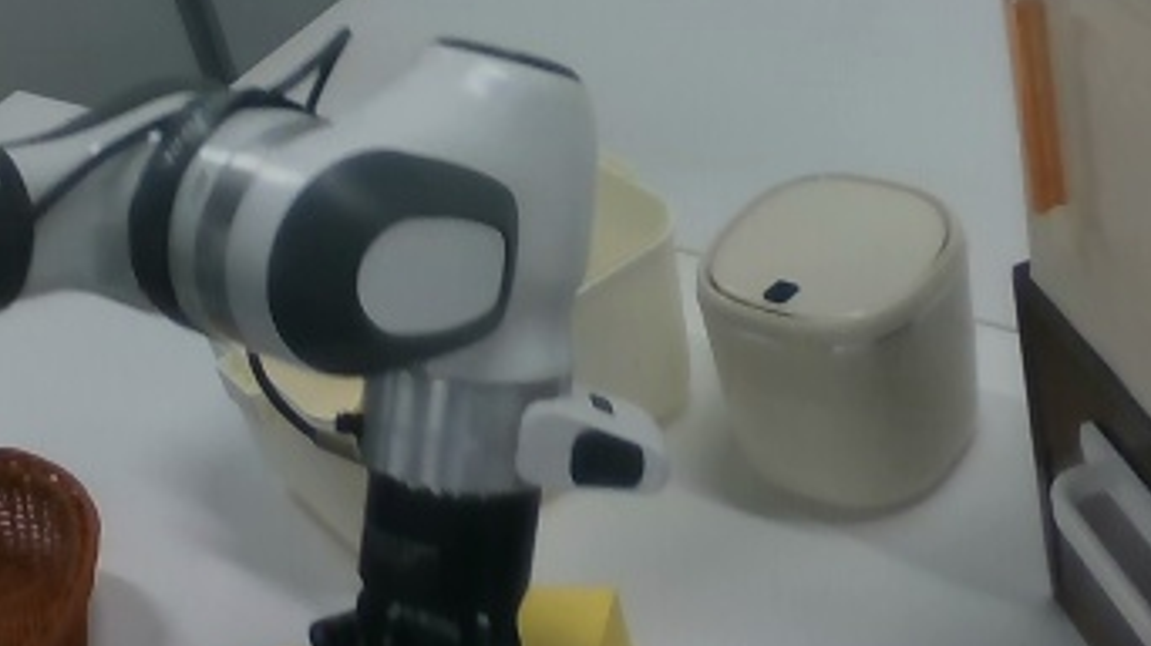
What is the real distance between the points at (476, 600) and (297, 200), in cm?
20.6
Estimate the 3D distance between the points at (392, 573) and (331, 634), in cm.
7.9
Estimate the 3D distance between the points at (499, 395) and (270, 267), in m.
0.129
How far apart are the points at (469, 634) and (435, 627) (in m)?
0.019
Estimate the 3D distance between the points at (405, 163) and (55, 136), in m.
0.150
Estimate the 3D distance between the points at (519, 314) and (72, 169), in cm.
18.5
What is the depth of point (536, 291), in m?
0.820
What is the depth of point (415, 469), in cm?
82.7
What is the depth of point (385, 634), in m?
0.874
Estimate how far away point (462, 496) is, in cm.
84.0
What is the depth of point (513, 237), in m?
0.797
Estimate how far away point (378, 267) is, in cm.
74.2
